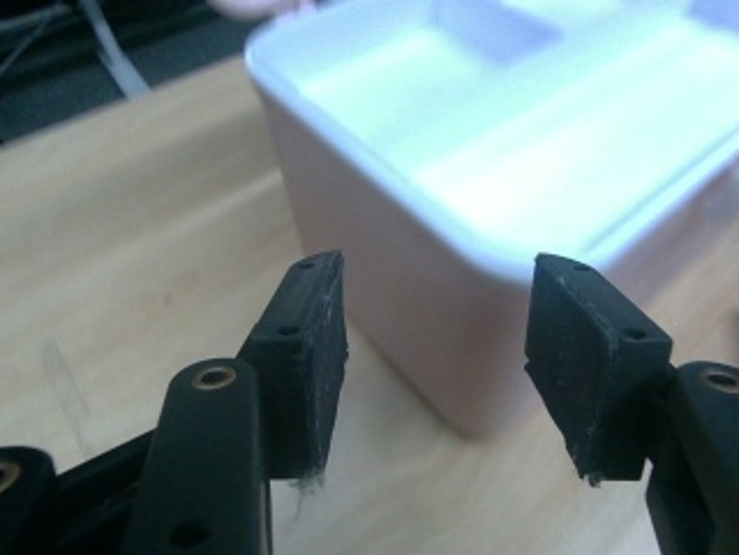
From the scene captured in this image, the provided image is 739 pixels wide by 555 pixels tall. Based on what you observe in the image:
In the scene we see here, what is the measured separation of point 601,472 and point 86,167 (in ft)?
1.25

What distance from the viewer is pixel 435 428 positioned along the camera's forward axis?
231 mm

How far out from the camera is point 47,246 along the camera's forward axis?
31.5 cm

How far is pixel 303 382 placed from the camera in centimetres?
7.6

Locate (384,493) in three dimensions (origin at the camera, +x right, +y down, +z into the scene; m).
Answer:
(0.007, 0.093, 0.216)

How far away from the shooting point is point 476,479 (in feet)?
0.71

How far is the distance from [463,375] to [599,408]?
11.4 centimetres

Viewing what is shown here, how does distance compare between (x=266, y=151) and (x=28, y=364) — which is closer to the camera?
(x=28, y=364)

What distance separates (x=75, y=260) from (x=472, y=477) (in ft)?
0.84

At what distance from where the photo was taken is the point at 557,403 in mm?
88

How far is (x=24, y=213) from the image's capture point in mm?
333

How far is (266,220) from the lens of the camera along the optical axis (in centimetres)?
31.7

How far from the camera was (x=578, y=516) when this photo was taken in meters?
0.20

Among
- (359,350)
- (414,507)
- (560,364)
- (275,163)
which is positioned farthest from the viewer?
(275,163)

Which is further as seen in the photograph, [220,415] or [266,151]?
[266,151]

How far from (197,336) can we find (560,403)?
0.22 meters

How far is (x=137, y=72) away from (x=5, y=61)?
1.502 feet

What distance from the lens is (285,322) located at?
79mm

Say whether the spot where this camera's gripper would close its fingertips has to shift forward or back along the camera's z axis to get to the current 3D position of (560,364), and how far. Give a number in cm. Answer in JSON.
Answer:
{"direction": "back", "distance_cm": 2.6}

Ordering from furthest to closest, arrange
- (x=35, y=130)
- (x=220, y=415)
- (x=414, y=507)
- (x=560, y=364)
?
(x=35, y=130)
(x=414, y=507)
(x=560, y=364)
(x=220, y=415)

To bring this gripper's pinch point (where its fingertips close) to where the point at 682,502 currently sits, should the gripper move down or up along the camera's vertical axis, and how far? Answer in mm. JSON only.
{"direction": "down", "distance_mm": 23}

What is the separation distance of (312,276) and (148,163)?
30.9 centimetres

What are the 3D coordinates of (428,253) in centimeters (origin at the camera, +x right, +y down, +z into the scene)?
(1.7, -0.7, 14.4)

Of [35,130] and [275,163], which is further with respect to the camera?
[35,130]

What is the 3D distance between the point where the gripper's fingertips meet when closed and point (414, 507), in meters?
0.13

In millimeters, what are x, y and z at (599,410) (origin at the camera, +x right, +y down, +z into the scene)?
(35, 20, 74)

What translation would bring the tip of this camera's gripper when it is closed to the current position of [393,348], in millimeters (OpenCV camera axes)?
(-3, 25, 121)
